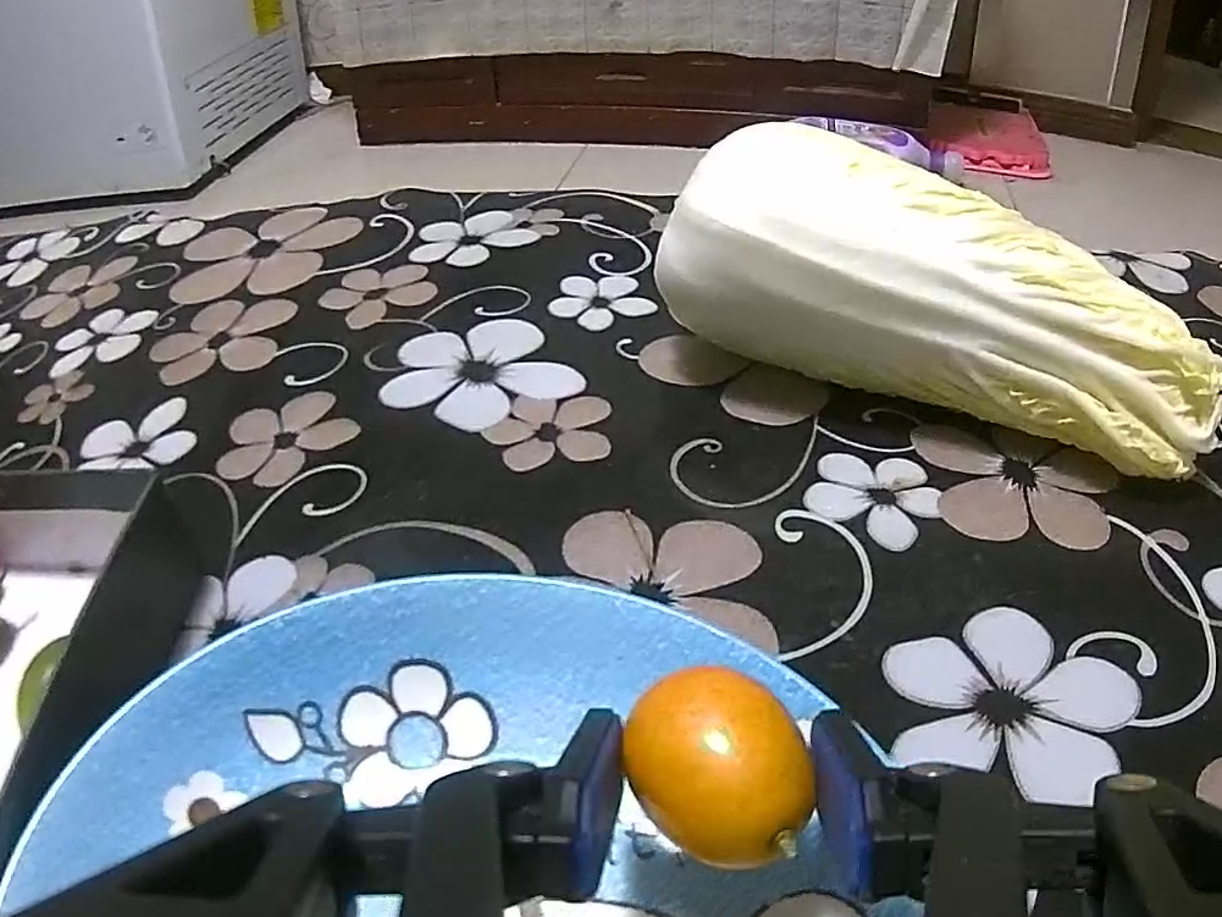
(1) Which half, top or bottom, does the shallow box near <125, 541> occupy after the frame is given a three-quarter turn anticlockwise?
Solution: top
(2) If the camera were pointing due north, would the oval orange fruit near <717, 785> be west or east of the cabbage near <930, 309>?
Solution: west
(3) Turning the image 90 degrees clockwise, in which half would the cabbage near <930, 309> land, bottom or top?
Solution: bottom
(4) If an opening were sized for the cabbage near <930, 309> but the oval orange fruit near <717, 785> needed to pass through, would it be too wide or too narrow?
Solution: too wide
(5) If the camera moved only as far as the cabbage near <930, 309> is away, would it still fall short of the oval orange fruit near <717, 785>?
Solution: no
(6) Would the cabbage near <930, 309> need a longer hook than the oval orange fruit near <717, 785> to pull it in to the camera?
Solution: yes
